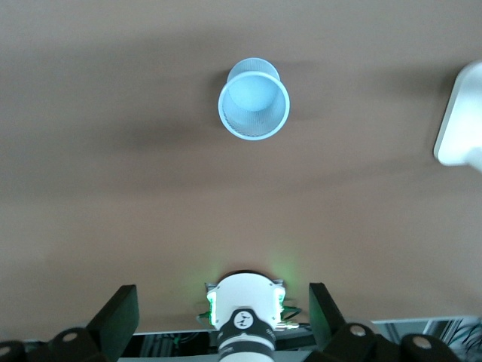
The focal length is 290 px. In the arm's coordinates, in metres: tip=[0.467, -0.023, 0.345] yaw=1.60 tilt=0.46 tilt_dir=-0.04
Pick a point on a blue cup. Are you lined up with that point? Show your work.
Blue cup: pixel (254, 100)
Spot straight below the gripper: (240, 101)
Gap right in the image ≈ 0.023 m
Gap up in the image ≈ 0.000 m
Image right, in the arm's axes = (cos(yaw), sin(yaw)) = (cos(1.60), sin(1.60)) = (-0.029, 1.000)
Image up, in the arm's axes = (-sin(yaw), cos(yaw)) = (-1.000, -0.029)
Move = gap right × image right + gap up × image up = 0.023 × (-0.029, 1.000) + 0.000 × (-1.000, -0.029) = (-0.001, 0.023) m
Goal = tip + move = (0.467, -0.023) + (-0.001, 0.023) = (0.466, 0.000) m
Length of the move = √((-0.001)² + 0.023²) = 0.023 m
Lined up (within 0.02 m)? 0.023 ≥ 0.02, so no
